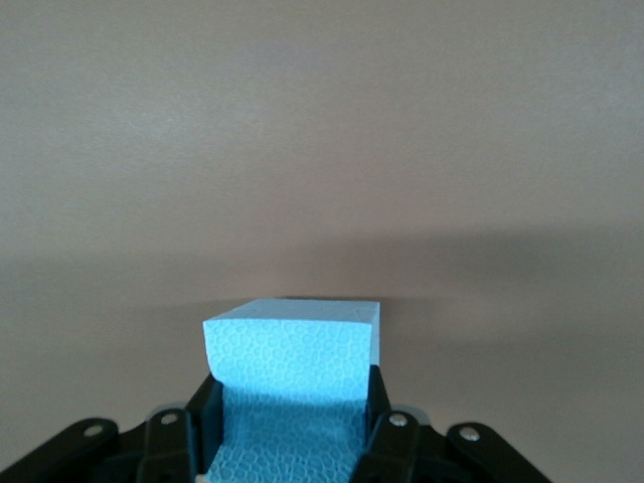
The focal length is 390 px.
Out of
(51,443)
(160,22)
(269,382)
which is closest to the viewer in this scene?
(51,443)

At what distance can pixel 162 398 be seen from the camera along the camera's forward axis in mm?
224

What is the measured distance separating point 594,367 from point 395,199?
14.2 cm

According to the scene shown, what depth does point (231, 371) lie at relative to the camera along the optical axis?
0.440 feet

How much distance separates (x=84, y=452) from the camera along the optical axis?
9.9 centimetres

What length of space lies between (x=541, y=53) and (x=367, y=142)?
0.094 meters

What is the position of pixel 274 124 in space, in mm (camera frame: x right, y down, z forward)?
(-26, -60, 198)

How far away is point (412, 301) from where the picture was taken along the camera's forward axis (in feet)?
0.685

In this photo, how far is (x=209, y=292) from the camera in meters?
0.213

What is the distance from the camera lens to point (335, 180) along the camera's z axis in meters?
0.201

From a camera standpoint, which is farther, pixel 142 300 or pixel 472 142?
pixel 142 300

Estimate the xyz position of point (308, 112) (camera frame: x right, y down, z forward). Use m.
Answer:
(-0.008, -0.066, 0.196)

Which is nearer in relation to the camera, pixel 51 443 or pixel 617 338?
pixel 51 443

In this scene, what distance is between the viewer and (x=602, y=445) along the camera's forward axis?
0.216 metres

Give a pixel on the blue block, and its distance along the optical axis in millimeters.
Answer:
(291,346), 130 millimeters

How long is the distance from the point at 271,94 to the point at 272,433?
15.4 cm

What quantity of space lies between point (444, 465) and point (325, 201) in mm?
132

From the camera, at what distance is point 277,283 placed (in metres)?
0.211
